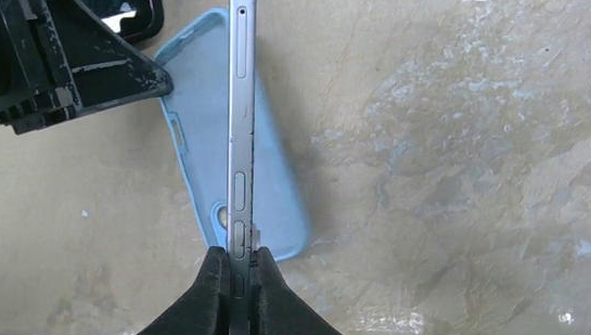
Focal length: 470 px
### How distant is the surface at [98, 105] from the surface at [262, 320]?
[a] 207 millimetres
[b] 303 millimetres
a

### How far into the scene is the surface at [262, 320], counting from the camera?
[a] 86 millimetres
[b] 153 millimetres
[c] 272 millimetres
a

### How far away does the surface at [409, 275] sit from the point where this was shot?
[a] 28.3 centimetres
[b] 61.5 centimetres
a

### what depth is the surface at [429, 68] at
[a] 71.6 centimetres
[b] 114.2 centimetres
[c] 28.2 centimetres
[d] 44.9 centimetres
c

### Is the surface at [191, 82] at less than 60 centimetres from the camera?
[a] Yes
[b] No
a

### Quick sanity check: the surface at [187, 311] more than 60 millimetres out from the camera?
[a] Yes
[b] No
a

